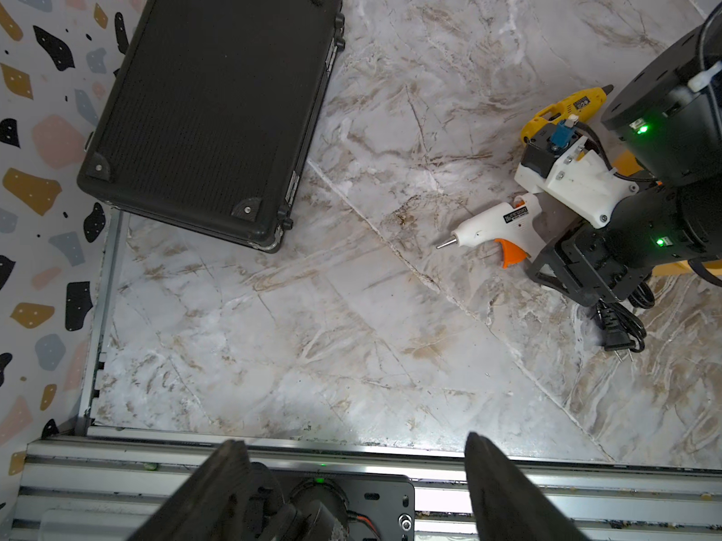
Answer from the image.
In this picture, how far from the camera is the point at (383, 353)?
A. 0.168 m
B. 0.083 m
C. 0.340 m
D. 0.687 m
C
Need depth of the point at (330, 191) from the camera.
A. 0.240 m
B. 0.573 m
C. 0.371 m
C
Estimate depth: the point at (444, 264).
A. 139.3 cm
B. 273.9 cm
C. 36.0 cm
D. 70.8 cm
C
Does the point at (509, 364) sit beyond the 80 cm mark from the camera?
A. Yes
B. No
B
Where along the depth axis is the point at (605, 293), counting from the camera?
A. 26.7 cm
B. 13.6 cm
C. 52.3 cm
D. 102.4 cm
A
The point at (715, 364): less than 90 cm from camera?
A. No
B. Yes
B
